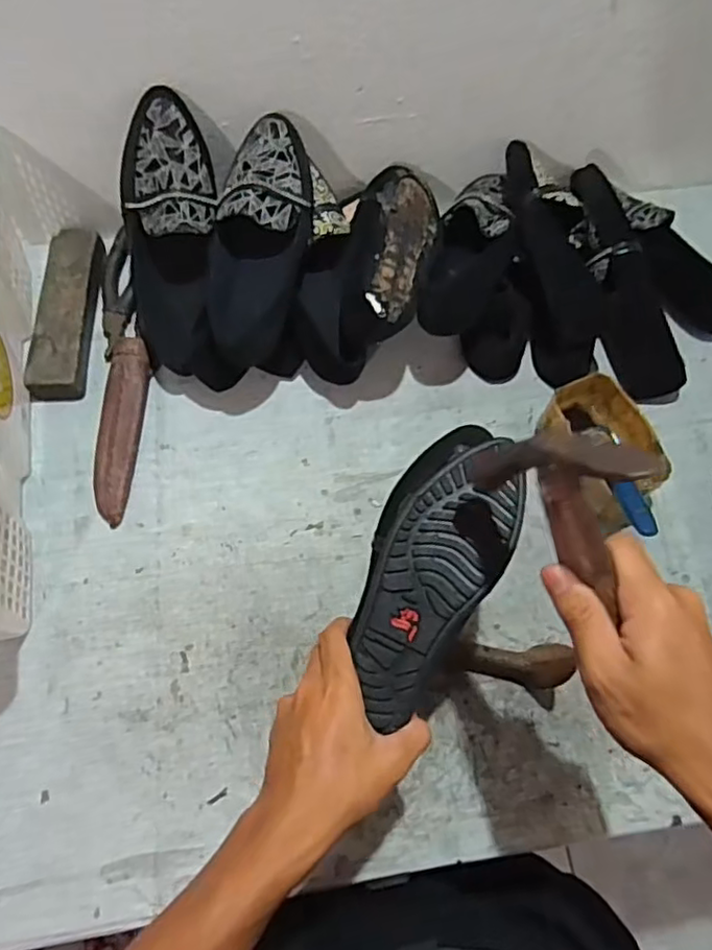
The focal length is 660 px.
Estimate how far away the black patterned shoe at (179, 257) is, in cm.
64.1
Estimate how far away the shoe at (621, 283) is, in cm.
69.6
